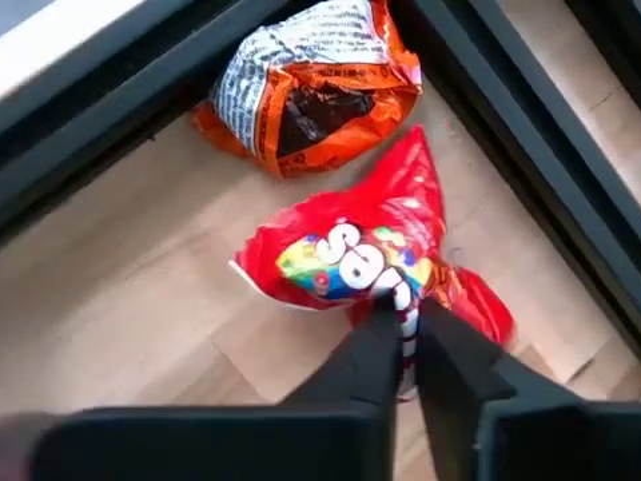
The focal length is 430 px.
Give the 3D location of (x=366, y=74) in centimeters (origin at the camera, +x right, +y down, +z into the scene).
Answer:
(1.2, -4.2, 10.9)

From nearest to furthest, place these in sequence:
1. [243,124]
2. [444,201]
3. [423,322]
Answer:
[423,322]
[243,124]
[444,201]

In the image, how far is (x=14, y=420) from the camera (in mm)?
124

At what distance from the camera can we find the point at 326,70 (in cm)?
10.5

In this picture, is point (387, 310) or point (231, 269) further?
point (231, 269)

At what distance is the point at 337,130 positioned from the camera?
11.1cm

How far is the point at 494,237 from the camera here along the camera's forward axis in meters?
0.13

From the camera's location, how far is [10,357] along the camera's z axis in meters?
0.12

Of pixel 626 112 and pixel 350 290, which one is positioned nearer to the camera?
pixel 350 290

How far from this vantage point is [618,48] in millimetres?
126

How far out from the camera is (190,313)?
0.419 feet

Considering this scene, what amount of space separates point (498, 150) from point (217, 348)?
10.1 centimetres

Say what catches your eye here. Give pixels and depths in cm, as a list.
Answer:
- red candy packet (349, 261): 10.0 cm
- wrapper (393, 290): 9.8 cm
- orange packet (314, 92): 10.5 cm

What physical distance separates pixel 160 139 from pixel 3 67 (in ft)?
0.13

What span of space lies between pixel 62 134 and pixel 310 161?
57 mm

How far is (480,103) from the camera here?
0.12 metres

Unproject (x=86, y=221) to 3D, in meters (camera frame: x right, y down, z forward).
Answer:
(-0.064, -0.005, 0.126)

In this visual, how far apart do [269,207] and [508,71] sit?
0.08 metres
